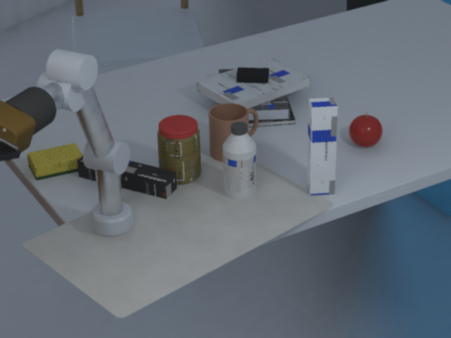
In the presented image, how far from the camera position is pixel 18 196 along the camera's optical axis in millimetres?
3824

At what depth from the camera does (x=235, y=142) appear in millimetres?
2042

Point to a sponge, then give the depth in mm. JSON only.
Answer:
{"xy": [54, 161], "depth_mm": 2167}

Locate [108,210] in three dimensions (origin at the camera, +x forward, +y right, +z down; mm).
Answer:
(1978, -208, 74)

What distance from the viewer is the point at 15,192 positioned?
3844 mm

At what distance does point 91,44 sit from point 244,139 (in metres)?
1.851

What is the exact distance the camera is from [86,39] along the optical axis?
3.820 metres

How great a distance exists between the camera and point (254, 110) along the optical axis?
2240 mm

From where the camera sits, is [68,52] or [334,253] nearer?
[68,52]

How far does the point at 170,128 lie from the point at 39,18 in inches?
127.58

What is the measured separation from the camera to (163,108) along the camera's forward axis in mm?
2418

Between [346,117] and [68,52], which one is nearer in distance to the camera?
[68,52]

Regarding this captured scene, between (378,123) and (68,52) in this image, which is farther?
(378,123)

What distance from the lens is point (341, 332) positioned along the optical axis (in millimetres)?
3152

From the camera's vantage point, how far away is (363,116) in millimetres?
2236

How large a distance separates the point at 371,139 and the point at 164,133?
0.425 meters

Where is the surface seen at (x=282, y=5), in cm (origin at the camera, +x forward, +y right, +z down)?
(526.7, 27.1, -77.4)

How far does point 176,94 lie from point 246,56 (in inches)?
9.89
